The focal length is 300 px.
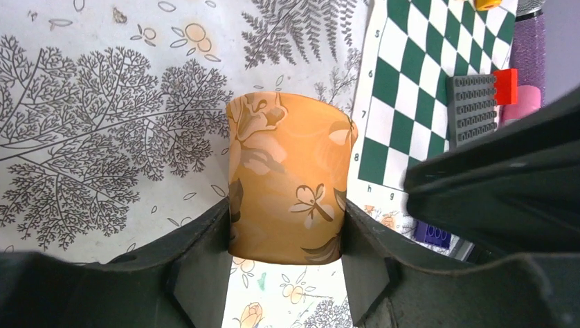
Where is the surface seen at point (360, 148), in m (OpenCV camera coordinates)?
(0.060, -0.013, 0.254)

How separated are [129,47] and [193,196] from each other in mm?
82

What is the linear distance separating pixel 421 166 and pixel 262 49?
0.394ft

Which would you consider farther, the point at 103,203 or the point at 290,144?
the point at 103,203

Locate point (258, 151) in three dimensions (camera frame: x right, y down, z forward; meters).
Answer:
(-0.012, -0.005, 0.112)

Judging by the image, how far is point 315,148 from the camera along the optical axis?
113 millimetres

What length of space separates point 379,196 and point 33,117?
0.247 m

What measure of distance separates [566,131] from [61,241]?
0.218 m

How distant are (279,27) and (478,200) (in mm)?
157

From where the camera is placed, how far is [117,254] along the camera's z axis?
14.4 centimetres

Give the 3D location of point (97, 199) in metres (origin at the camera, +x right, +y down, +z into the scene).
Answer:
(-0.090, 0.017, 0.138)

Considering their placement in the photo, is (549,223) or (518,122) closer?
(549,223)

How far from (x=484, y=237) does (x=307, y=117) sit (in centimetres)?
9.0

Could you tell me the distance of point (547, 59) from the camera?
0.505 meters

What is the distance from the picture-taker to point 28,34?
0.121m

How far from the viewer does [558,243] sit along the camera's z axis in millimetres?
112

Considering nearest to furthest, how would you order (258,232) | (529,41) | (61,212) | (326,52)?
(258,232), (61,212), (326,52), (529,41)

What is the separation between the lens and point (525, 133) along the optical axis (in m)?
0.124

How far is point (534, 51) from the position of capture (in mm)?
458

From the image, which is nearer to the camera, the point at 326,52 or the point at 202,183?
the point at 202,183

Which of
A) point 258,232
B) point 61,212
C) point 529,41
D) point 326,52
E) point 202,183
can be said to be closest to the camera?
point 258,232

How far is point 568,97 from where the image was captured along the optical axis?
4.83 inches

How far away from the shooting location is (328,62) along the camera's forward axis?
0.750ft
